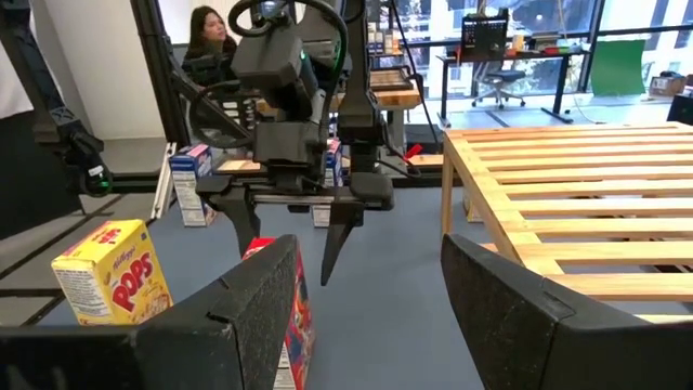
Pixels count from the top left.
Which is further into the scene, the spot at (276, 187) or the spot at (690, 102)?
The spot at (690, 102)
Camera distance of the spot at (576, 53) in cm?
338 cm
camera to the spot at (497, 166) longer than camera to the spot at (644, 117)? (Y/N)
N
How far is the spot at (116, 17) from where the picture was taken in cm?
309 cm
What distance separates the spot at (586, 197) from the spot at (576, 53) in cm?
400 cm
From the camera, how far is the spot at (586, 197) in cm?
24 cm
